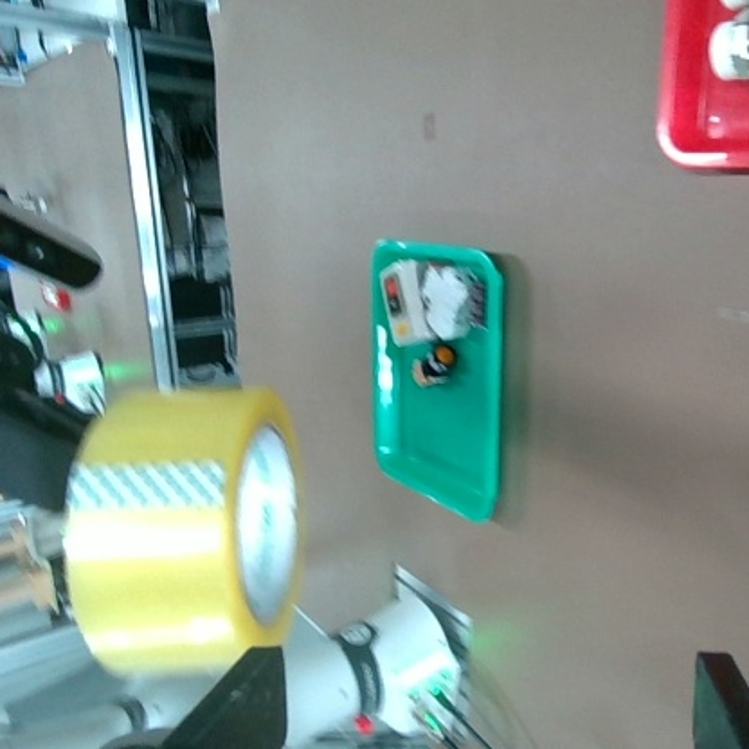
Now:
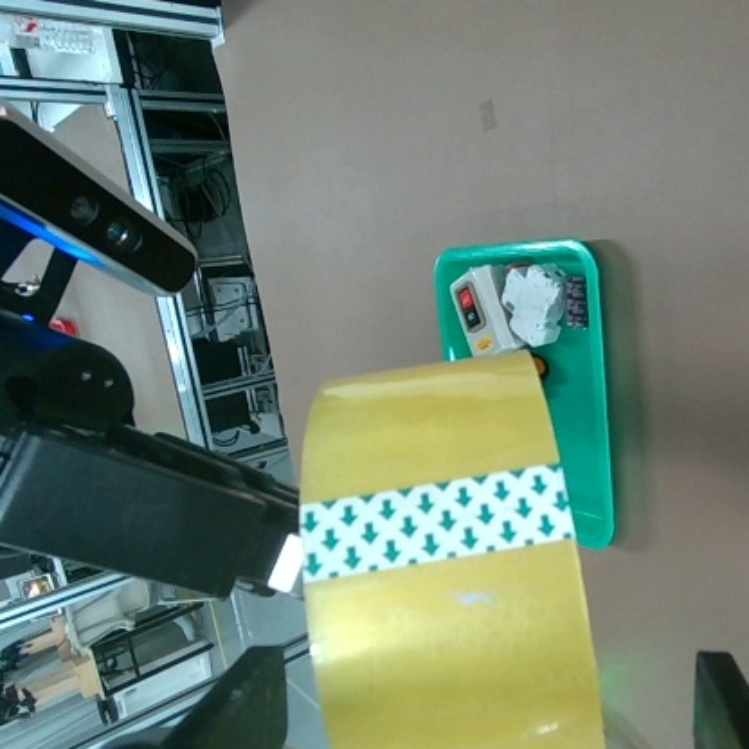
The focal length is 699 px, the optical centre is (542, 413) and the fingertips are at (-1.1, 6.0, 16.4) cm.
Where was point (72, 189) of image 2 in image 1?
out of view
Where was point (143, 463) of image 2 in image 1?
[18, 423]
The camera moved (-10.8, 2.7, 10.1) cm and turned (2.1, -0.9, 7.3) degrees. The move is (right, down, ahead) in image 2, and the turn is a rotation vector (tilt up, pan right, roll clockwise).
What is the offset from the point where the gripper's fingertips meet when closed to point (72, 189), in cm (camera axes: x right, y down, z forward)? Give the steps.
Same point in image 1: out of view, so can't triangulate
Depth ~ 22.1 cm
Right of the camera ~ -15.1 cm
Down from the camera ~ -7.2 cm
Offset = (right, down, depth) - fingertips = (-15.1, -7.2, 22.1) - (-1.1, 6.0, 16.4) = (-14.0, -13.2, 5.7) cm
Would closing now pinch that exact spot? no
